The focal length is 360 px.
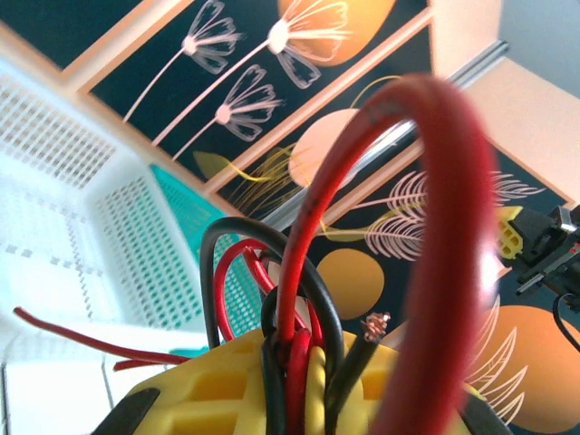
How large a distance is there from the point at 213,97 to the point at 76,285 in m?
0.396

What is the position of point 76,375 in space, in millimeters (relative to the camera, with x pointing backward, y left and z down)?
(-338, 202, 149)

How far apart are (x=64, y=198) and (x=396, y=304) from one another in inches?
27.43

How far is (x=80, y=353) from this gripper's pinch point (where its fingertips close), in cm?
34.7

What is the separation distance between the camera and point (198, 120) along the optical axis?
67.0 cm

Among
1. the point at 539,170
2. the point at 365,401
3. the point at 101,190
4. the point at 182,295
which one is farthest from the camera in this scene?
the point at 539,170

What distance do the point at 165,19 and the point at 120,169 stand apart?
0.231 metres

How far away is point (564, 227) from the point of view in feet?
1.358

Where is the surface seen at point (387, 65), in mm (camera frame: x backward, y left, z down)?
(-812, -226, -350)

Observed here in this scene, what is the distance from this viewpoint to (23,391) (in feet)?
0.944

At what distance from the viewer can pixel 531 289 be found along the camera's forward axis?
421 mm

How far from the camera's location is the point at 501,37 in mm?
931

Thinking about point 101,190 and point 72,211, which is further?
point 101,190

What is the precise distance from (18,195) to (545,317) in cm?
91.7

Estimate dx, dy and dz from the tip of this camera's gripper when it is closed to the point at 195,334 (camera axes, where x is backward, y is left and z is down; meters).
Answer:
(-0.262, 0.094, 0.081)

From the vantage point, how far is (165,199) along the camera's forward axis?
530 mm

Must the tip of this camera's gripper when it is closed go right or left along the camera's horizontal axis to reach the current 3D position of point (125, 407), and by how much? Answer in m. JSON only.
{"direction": "left", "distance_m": 0.028}

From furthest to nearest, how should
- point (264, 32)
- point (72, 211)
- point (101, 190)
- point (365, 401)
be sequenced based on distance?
point (264, 32)
point (101, 190)
point (72, 211)
point (365, 401)

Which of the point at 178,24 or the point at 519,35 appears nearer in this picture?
the point at 178,24

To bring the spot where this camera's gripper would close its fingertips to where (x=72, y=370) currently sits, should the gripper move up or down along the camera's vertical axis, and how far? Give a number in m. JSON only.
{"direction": "down", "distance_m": 0.109}

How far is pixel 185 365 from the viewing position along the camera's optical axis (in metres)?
0.073

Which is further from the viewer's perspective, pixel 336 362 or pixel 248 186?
pixel 248 186

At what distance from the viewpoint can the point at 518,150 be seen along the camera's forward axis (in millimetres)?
848

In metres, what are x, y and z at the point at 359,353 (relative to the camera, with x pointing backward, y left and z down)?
(-0.067, -0.013, 0.025)

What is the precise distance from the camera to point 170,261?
1.539 ft

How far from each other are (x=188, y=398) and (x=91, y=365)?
1.198 ft

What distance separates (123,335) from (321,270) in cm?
69.8
